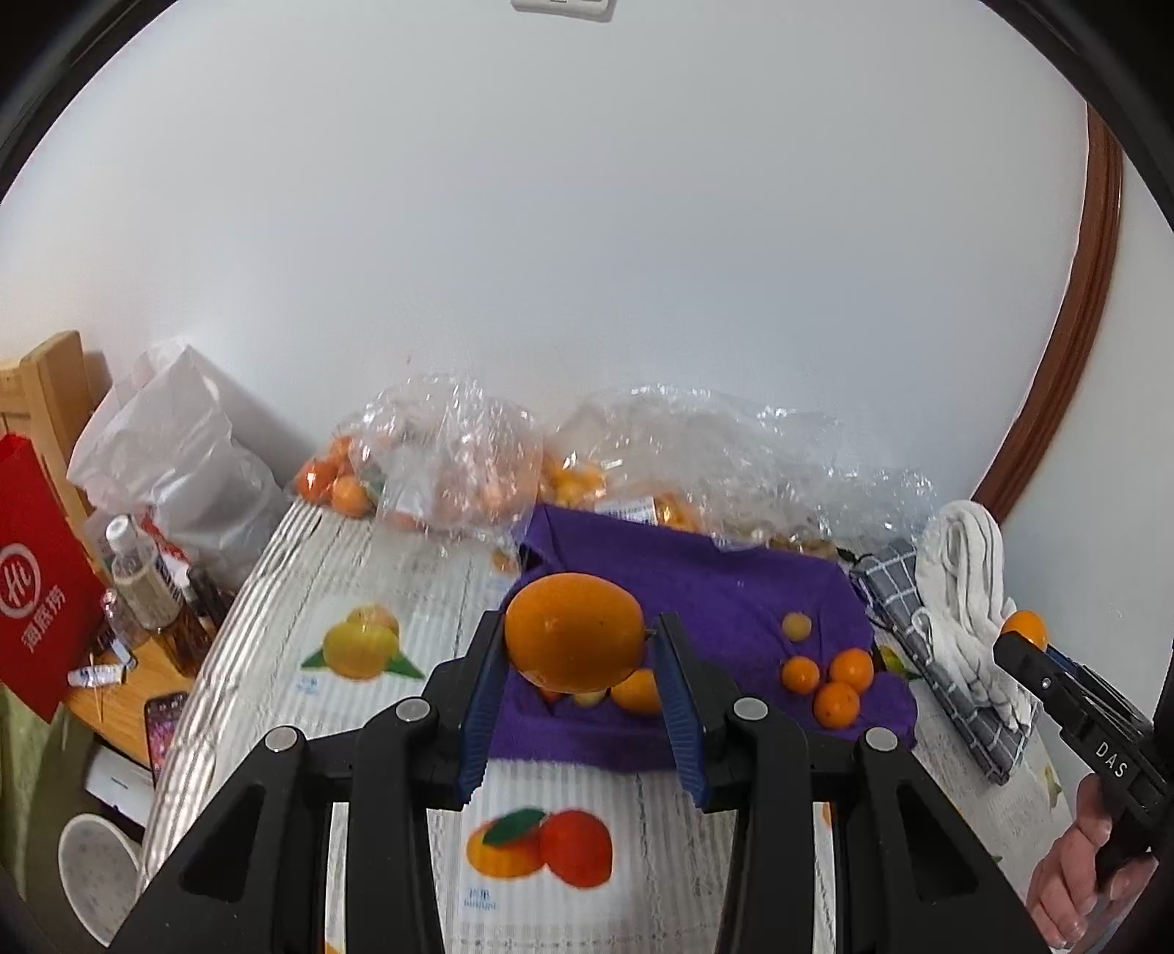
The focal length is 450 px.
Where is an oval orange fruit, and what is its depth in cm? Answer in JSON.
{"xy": [572, 627], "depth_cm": 10.6}
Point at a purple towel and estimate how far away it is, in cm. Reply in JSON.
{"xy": [731, 597], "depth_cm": 39.9}
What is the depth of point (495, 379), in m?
0.440
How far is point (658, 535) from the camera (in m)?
0.405
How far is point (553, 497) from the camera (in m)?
0.410
